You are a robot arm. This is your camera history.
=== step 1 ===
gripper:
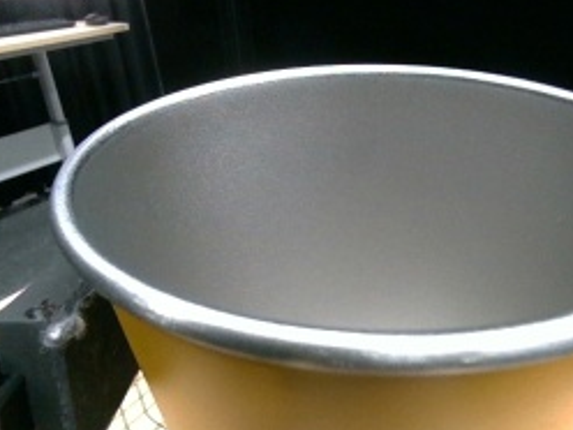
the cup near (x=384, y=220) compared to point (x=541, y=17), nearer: cup near (x=384, y=220)
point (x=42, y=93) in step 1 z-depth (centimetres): 199.3
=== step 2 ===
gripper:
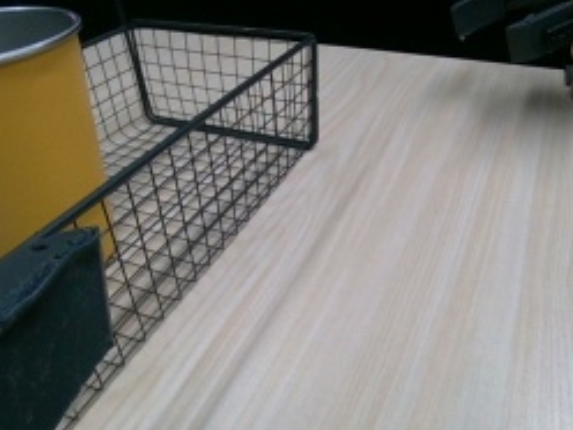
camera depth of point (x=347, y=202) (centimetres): 29.6
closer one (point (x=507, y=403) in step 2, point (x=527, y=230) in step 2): point (x=507, y=403) in step 2
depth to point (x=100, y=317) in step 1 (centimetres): 7.4
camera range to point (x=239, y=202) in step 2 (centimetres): 30.2
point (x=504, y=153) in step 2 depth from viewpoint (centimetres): 33.0
